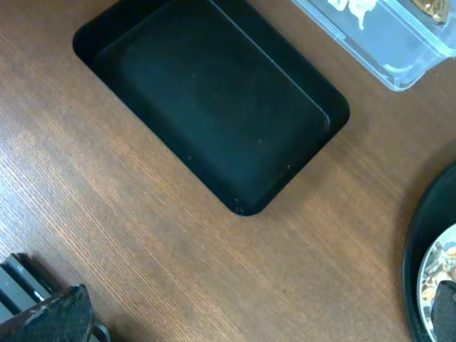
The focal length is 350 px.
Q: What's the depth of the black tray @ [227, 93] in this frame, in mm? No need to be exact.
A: About 427 millimeters from the camera.
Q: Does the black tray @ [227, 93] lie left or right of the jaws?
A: Easy: left.
